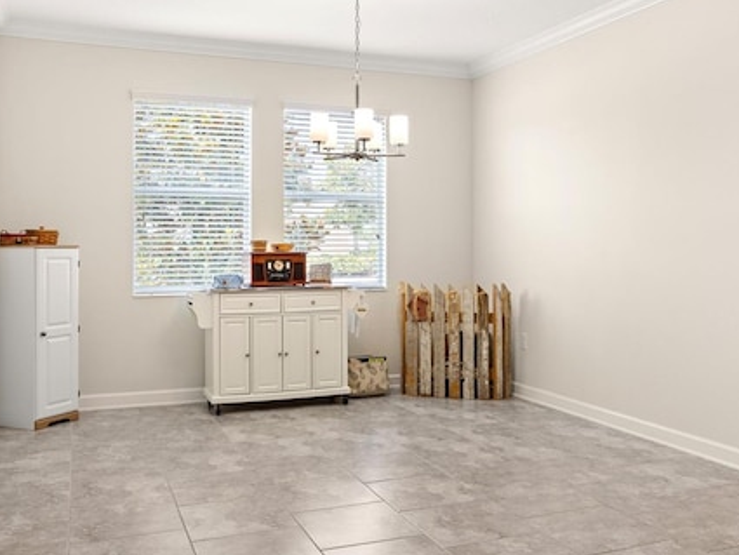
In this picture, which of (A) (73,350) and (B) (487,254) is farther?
(B) (487,254)

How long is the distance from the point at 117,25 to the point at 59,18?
1.21 feet

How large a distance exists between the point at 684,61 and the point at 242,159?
324cm

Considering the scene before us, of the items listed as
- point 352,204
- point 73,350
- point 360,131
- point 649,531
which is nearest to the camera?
point 649,531

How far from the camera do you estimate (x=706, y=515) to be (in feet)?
11.1

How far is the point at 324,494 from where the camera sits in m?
3.73

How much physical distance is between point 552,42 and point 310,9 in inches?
70.3

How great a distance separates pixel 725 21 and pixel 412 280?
327 cm

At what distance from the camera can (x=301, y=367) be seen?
18.9 feet

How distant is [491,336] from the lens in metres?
6.05

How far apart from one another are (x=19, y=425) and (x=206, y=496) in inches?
74.8

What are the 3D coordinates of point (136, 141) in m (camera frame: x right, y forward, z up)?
(-1.70, 5.79, 0.99)

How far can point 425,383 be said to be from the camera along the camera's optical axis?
20.0 ft

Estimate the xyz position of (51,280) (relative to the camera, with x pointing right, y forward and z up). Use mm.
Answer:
(-2016, 5071, -19)

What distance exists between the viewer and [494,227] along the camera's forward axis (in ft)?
21.2

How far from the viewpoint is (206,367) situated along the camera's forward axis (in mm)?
5893

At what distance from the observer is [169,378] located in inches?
233

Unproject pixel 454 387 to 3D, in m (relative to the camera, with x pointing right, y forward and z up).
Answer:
(0.65, 6.06, -0.83)

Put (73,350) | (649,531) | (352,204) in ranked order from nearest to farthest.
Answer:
(649,531) < (73,350) < (352,204)

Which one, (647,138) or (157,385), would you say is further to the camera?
(157,385)

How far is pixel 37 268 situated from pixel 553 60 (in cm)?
378

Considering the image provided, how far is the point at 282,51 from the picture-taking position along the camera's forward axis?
20.0 feet

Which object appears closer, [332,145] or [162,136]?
[332,145]
